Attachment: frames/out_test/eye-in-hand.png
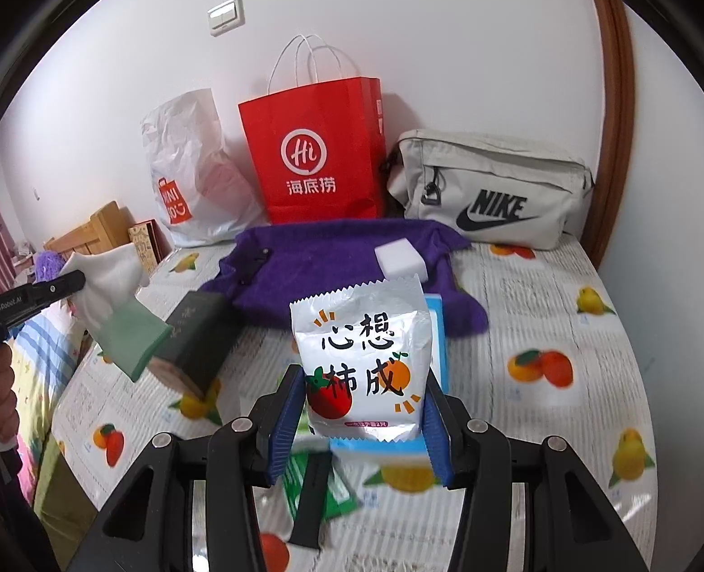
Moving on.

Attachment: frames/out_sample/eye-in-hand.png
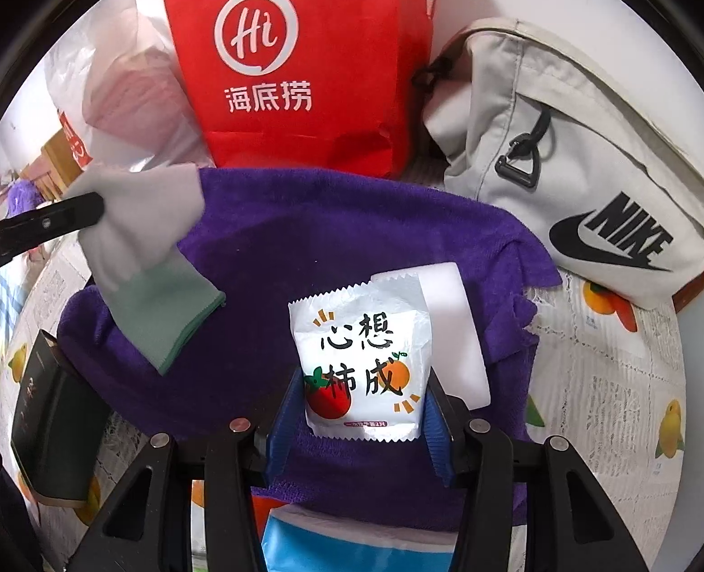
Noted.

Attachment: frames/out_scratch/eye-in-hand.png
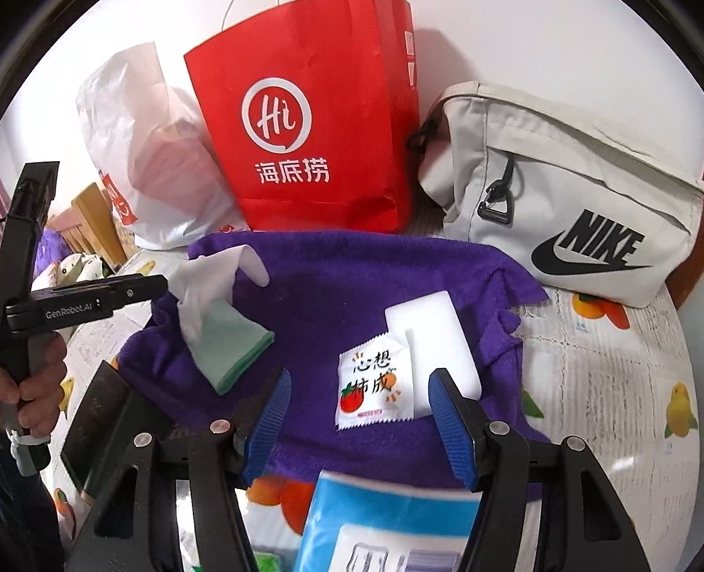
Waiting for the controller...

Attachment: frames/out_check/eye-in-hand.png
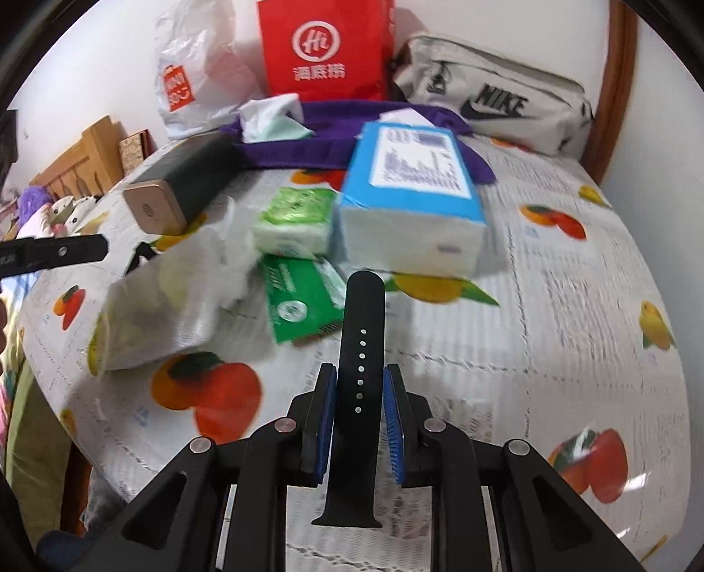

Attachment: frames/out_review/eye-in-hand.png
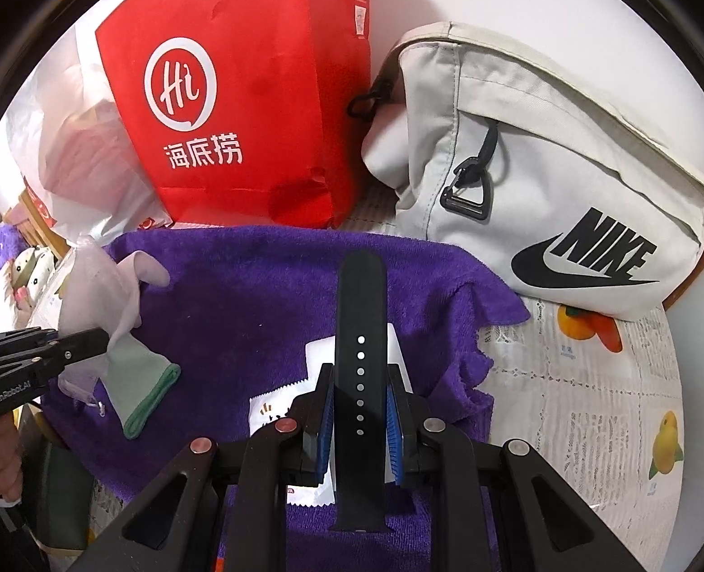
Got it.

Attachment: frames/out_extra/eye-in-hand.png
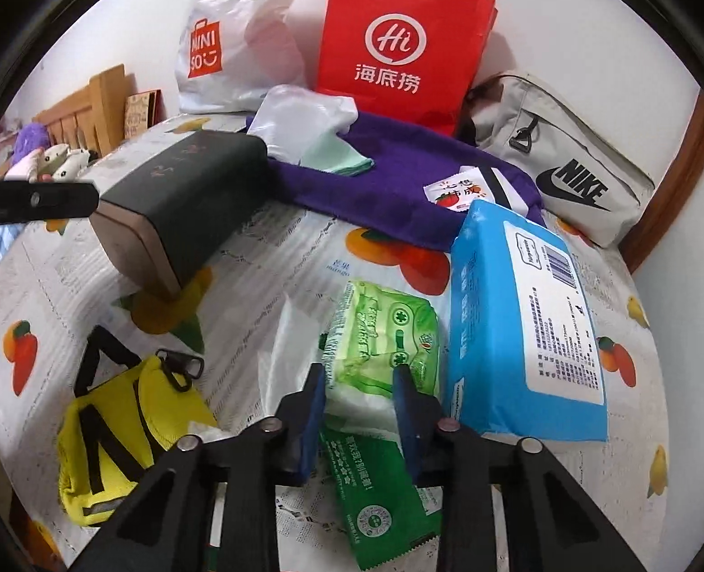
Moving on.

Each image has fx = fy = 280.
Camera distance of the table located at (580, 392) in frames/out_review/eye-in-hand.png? Maybe 5.7 in.
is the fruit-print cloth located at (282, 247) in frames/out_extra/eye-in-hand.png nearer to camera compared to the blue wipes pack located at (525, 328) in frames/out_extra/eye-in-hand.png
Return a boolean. false
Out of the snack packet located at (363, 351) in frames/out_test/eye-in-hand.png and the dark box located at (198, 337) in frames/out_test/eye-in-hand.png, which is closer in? The snack packet is closest.
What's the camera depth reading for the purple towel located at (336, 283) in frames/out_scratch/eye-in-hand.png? Roughly 10.7 in.
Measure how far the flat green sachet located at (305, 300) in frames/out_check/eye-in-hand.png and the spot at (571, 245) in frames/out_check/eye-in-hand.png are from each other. About 10.0 in.
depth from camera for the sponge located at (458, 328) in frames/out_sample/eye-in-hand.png The camera is 5.0 in from the sponge located at (458, 328) in frames/out_sample/eye-in-hand.png.
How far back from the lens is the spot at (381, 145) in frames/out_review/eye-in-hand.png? Depth: 7.3 in.
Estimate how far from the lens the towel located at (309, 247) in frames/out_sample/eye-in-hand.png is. I'd estimate 8.1 in.
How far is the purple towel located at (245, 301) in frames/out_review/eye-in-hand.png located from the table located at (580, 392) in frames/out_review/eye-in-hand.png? That's roughly 10.4 in.
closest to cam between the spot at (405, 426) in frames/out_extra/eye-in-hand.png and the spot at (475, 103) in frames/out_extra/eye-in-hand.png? I'd say the spot at (405, 426) in frames/out_extra/eye-in-hand.png.
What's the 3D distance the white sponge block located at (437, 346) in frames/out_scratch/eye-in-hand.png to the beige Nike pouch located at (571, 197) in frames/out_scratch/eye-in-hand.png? That's roughly 6.7 in.
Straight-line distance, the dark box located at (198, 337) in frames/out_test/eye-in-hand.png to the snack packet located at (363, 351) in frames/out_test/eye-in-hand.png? Estimated: 9.6 in.
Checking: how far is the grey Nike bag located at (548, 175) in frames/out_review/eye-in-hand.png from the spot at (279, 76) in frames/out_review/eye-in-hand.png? 6.7 in or so.
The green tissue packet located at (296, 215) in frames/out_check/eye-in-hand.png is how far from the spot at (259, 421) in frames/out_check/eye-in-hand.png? ~5.4 in
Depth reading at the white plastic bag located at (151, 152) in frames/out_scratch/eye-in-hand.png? About 10.1 in from the camera.
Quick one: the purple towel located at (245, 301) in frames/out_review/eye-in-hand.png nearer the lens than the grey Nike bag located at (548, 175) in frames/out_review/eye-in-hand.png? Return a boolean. false
